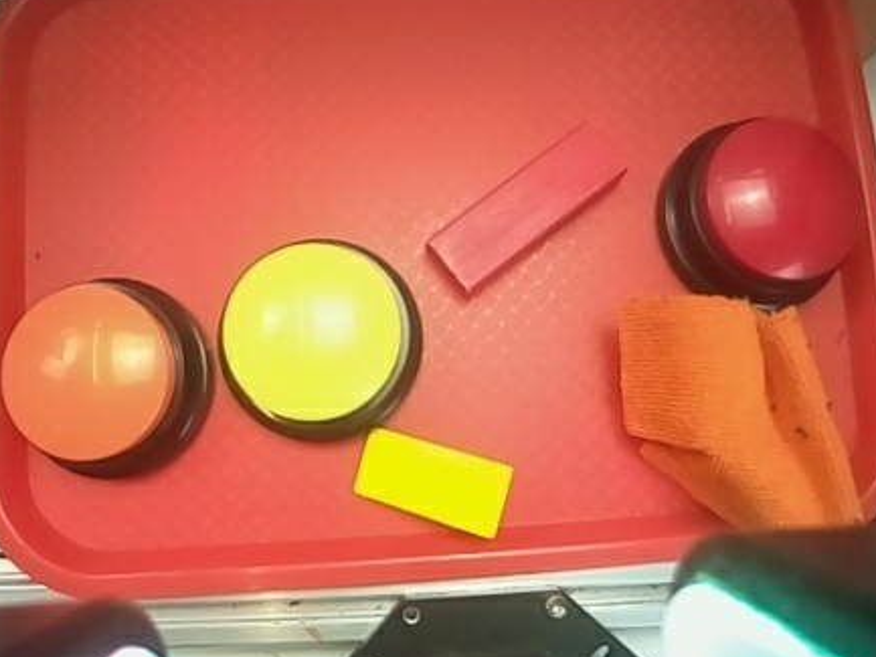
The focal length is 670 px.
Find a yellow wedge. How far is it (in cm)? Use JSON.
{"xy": [435, 484], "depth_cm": 29.6}
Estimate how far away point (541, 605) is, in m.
0.286
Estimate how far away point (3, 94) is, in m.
0.303
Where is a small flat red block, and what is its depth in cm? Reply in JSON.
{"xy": [527, 207], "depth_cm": 29.6}
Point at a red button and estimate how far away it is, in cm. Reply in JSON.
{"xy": [763, 203], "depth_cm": 26.9}
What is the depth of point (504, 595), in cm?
29.0
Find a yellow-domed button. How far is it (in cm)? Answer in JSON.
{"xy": [314, 336], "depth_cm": 28.0}
